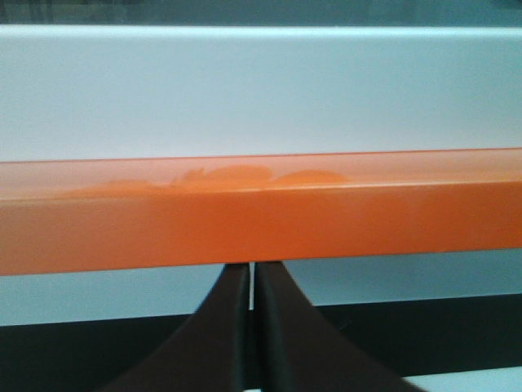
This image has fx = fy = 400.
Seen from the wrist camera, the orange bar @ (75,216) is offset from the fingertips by 1.8 inches to the left.
